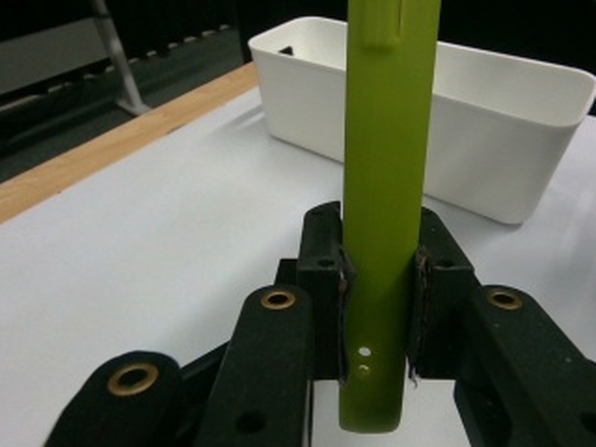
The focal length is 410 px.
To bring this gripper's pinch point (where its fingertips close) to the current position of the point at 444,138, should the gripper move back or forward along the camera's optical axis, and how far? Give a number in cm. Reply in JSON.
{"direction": "forward", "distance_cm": 17.6}

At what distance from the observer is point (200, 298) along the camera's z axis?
28.0 centimetres

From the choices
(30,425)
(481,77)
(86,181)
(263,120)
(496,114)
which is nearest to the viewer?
(30,425)

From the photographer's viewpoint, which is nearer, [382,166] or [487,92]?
[382,166]

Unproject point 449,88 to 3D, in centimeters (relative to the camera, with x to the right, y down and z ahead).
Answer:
(13.8, -12.3, 35.7)

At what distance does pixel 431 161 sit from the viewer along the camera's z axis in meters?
0.308

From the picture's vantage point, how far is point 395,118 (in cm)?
7.6

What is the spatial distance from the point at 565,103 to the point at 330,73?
18.6cm

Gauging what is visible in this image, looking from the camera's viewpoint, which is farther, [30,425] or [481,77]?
[481,77]

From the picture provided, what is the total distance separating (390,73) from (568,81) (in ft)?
0.993

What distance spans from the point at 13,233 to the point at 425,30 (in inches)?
14.72

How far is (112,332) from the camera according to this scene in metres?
0.266

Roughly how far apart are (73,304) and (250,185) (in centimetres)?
16.4

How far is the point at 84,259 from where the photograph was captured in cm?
31.5

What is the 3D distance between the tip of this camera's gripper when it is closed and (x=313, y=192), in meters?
0.245

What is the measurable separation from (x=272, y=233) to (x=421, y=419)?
170 millimetres

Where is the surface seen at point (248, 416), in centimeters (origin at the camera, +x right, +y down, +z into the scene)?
(-0.6, 2.4, 5.1)

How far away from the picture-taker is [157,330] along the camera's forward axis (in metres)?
0.264

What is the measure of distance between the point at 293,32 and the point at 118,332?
321mm

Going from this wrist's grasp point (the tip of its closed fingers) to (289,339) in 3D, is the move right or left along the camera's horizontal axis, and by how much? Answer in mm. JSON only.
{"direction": "left", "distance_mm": 20}

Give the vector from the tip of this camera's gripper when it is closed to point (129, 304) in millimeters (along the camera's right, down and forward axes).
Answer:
(-132, 47, 169)

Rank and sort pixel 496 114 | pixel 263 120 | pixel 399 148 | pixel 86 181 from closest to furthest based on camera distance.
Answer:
pixel 399 148, pixel 496 114, pixel 86 181, pixel 263 120

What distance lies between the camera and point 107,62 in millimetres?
2066

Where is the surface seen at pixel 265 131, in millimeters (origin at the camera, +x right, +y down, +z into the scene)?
(-34, -98, 435)

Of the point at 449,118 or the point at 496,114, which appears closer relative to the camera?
the point at 496,114

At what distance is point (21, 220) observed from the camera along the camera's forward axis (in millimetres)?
355

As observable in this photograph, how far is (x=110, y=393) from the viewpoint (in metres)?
0.057
